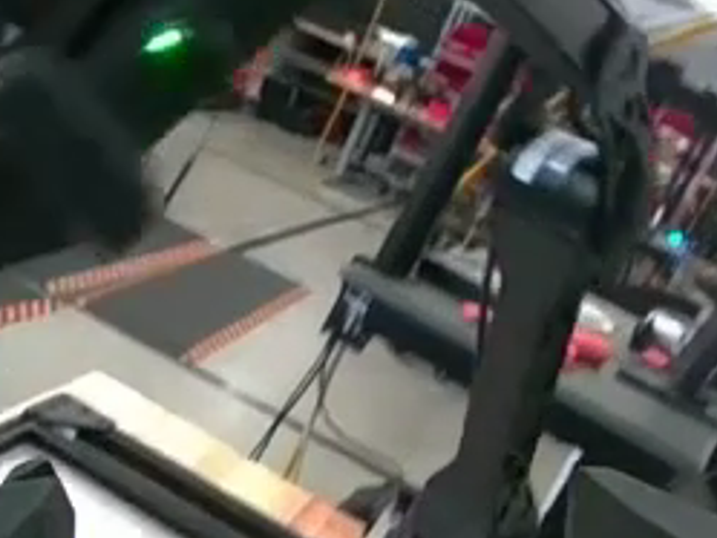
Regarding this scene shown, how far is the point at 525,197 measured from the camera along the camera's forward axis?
1.757 feet

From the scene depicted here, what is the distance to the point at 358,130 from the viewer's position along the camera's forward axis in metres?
5.848

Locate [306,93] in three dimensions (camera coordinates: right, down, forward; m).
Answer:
(-0.345, -1.091, 5.946)

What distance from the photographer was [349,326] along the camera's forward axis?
1.184 meters

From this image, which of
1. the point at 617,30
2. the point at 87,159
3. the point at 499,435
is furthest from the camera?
the point at 499,435

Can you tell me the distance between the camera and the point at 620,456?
39.73 inches

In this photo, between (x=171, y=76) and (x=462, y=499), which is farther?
(x=462, y=499)

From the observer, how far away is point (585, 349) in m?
1.144

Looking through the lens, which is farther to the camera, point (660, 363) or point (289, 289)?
point (289, 289)

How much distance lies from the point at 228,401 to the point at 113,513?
220.4 cm

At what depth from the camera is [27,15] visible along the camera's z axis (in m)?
0.308

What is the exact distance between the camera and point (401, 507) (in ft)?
2.798

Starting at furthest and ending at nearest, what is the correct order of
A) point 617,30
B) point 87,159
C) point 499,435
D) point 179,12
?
point 499,435
point 617,30
point 179,12
point 87,159

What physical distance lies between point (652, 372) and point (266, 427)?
5.825 feet

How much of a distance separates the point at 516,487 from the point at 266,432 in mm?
2157

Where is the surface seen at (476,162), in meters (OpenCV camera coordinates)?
(0.137, -0.126, 1.163)

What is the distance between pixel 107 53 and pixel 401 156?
18.371 ft

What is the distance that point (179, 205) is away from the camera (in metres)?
4.606

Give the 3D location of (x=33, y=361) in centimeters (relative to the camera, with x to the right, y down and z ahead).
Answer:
(-94.4, 26.5, 260.0)

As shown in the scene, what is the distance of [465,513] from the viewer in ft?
2.112

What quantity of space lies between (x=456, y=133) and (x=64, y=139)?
3.052 feet

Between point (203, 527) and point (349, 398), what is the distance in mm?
2520

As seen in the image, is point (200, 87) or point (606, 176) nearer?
point (200, 87)
